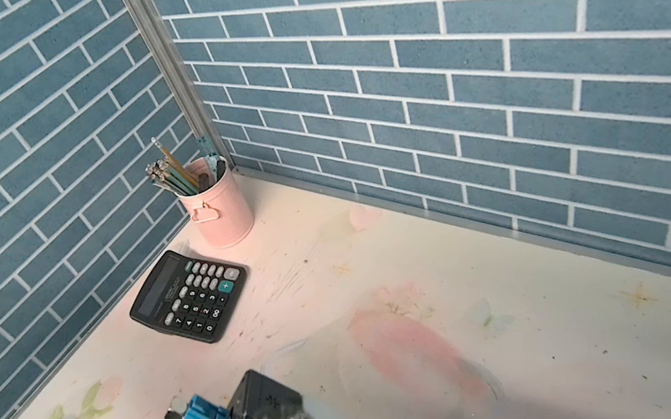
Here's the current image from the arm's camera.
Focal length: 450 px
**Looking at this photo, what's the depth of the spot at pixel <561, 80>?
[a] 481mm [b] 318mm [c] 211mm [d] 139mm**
[a] 481mm

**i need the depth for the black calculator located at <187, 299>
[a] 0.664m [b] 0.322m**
[a] 0.664m

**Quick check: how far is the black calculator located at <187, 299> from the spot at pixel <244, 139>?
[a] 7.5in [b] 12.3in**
[b] 12.3in

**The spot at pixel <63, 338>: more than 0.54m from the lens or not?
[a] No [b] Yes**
[b] Yes

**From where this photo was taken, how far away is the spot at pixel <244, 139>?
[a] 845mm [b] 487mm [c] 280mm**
[a] 845mm

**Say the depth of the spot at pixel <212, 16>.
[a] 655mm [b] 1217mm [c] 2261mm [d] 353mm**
[a] 655mm

